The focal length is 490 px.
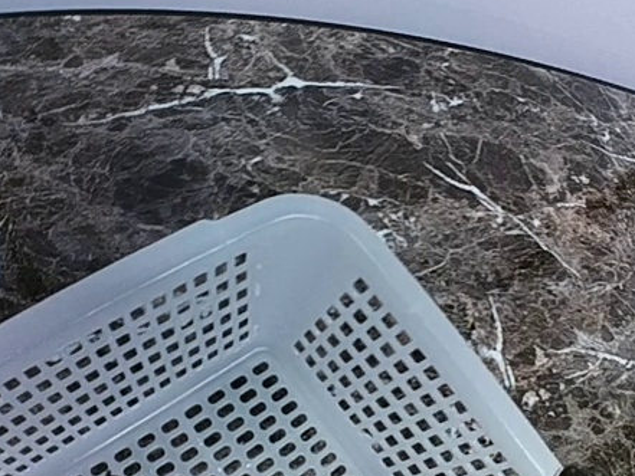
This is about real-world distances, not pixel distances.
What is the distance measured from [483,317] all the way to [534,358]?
0.053 meters

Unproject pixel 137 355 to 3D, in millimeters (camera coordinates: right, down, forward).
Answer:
(-84, 54, 215)

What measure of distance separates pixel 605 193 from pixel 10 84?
0.573 m

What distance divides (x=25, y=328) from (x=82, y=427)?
0.286 ft

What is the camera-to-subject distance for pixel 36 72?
351 mm

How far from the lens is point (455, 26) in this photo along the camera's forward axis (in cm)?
51.8

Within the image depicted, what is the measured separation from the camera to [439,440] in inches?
8.78

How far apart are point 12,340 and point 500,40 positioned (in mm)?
581

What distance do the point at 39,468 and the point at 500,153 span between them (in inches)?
17.28

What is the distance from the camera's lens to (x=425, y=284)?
34.5 centimetres

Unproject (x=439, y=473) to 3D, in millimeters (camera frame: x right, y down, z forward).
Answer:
(62, 121, 229)

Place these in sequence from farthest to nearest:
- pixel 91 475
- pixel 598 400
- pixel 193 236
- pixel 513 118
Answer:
pixel 513 118 → pixel 598 400 → pixel 91 475 → pixel 193 236

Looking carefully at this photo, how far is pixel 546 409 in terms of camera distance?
0.320 metres

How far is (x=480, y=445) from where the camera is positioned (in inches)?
7.98

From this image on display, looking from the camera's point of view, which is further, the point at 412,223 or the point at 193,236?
the point at 412,223

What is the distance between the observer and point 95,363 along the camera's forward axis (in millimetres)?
196

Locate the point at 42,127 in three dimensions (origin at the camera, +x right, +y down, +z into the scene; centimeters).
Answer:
(-20.7, -8.4, 32.7)

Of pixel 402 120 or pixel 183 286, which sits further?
pixel 402 120

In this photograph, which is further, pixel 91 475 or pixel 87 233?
pixel 87 233

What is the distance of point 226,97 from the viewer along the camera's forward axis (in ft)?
1.259

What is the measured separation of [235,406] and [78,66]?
298mm

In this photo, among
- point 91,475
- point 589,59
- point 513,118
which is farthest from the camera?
point 589,59

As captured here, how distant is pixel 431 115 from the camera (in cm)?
43.5
